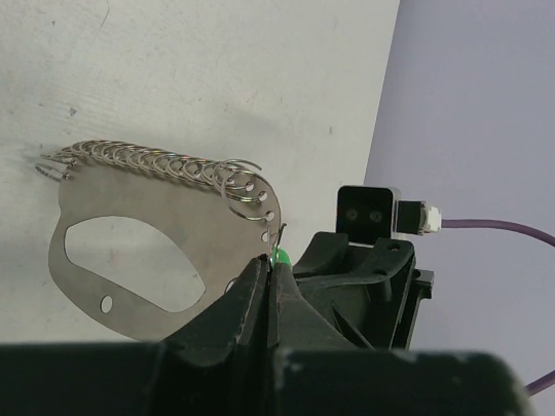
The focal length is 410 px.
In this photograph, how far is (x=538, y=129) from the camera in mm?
661

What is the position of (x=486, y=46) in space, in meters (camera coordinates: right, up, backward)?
(0.372, 0.286, -0.716)

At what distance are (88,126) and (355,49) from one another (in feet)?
1.518

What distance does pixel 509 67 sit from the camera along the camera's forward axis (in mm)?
694

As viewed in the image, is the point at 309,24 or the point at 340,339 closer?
the point at 340,339

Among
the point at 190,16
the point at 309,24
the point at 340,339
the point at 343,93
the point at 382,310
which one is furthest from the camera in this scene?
the point at 343,93

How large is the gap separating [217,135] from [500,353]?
1.938 ft

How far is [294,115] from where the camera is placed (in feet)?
1.647

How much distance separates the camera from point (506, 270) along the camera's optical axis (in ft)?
2.174

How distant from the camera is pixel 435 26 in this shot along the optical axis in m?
0.764

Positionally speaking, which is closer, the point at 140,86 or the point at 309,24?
the point at 140,86

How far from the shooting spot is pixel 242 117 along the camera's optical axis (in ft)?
1.363

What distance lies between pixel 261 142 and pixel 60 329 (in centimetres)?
26.9

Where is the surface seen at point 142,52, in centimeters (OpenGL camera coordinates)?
(-10.0, 11.4, -30.2)

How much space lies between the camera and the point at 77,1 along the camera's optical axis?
257 millimetres

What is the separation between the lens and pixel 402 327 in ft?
0.758

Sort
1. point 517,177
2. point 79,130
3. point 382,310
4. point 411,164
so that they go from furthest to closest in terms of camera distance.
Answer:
point 411,164 > point 517,177 > point 79,130 > point 382,310

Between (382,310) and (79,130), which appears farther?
(79,130)

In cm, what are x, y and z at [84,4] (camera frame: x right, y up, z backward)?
(-12.2, 12.9, -26.1)

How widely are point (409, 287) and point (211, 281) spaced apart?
0.127 metres

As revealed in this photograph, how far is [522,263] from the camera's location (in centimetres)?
65.2

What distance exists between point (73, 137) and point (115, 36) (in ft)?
0.251

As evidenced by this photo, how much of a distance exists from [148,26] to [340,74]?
13.65 inches
